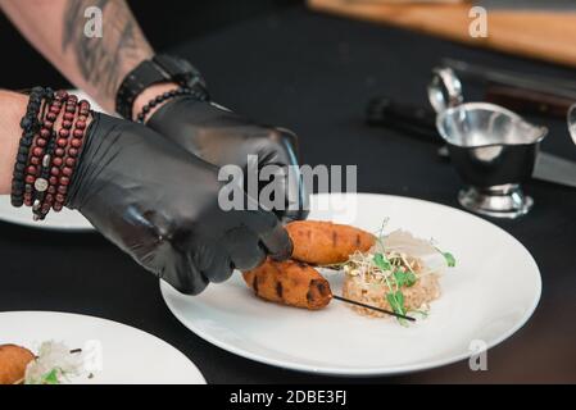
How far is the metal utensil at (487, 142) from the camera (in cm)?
122.9
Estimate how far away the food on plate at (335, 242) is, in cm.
104.5
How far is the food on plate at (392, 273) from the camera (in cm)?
99.7
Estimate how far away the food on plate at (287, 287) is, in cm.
99.1
